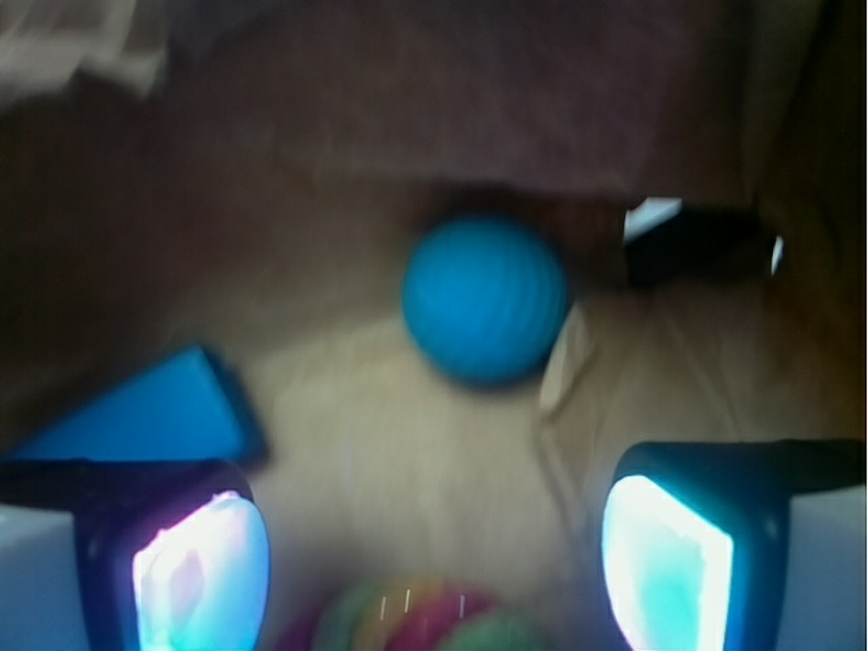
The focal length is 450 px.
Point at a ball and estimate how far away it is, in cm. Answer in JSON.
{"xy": [483, 294], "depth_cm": 9.3}
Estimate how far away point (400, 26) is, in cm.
6.6
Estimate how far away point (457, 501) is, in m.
0.107
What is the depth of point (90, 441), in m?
0.101
